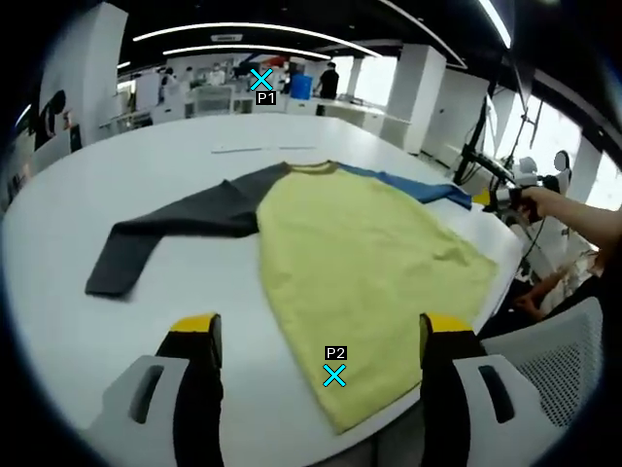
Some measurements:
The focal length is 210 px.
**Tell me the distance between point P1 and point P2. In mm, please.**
2616 mm

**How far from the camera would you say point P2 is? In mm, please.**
140 mm

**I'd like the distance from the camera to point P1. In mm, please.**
1857 mm

